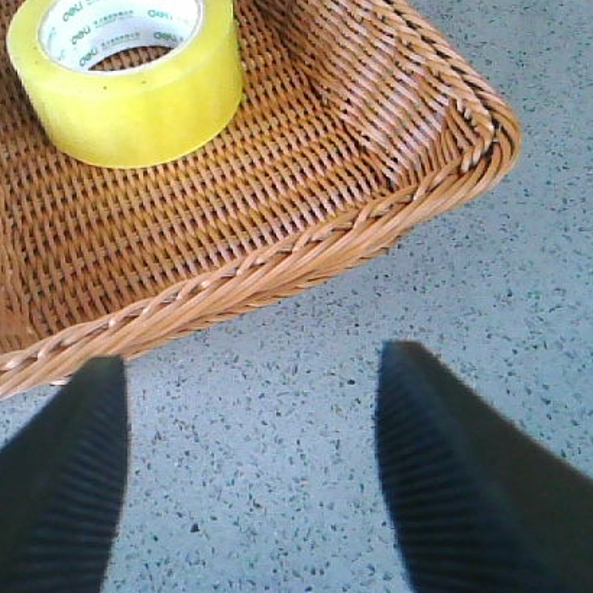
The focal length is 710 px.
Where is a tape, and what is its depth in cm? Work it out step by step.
Position in the image: (148, 114)
Opposite edges: (20, 76), (236, 46)
Span in pixels = √((236 - 20)² + (76 - 46)²) = 218 px
True span ≈ 10.1 cm
Distance = focal length × true span / span in pixels = 710 × 10.1 / 218 = 32.9 cm
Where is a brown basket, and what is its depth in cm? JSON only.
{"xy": [26, 261], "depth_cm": 32.3}
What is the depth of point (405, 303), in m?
0.302
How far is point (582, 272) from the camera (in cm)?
30.3
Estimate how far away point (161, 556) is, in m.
0.252
